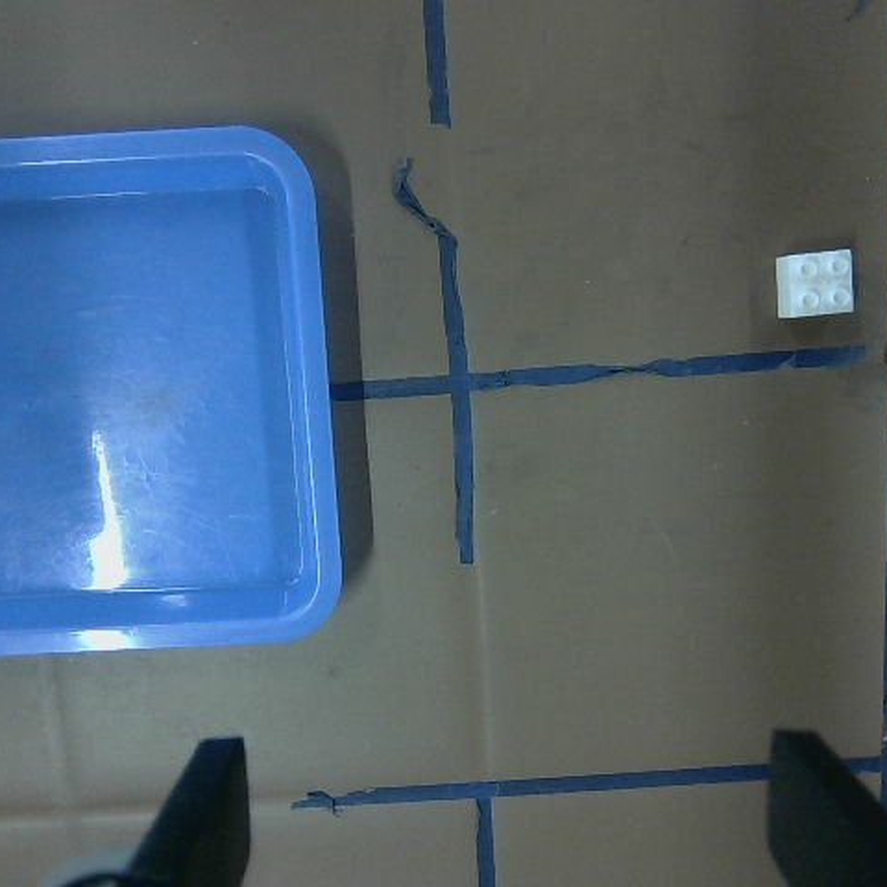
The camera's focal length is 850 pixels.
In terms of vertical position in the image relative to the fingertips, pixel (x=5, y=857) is further down.
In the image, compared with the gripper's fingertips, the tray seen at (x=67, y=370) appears higher.
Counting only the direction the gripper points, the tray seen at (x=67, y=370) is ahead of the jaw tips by 12.3 in.
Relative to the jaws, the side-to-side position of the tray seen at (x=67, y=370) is 8.5 in left.
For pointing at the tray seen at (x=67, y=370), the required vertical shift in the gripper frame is up.
